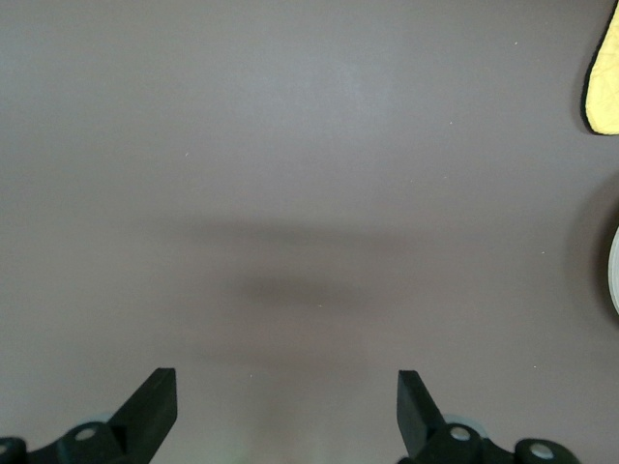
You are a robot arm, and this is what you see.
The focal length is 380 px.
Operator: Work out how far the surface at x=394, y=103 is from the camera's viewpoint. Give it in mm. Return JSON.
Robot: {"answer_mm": 509}
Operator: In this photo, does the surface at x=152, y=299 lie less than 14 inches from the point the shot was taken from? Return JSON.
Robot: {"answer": false}
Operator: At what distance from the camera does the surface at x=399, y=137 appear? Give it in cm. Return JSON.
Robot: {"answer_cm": 51.9}
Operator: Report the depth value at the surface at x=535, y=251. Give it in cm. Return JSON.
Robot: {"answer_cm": 55.6}
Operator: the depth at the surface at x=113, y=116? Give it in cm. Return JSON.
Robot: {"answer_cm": 51.4}
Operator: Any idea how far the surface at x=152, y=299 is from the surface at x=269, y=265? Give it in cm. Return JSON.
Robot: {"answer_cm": 18.9}
